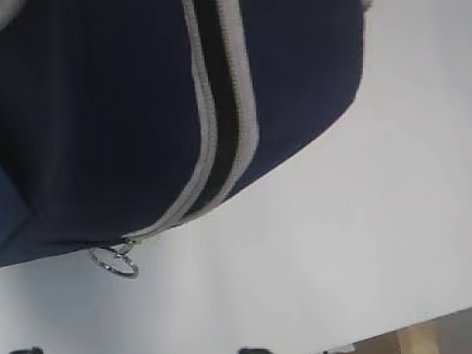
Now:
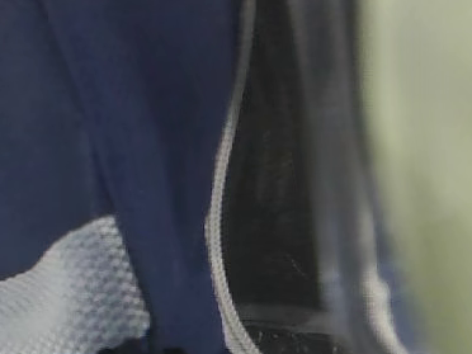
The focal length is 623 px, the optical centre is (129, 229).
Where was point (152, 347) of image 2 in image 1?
moved
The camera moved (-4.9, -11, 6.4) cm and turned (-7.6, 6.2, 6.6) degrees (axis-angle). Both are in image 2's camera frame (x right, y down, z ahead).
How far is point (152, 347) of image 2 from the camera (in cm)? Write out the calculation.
Same point in image 1: it moved, so can't triangulate
Depth by eye: about 10.7 cm
